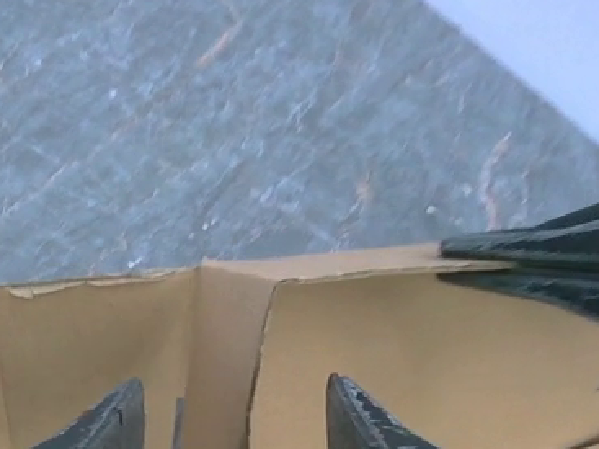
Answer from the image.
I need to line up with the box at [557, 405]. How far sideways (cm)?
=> right: 18.0 cm
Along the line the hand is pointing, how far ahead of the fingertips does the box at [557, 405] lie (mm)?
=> roughly 110 mm
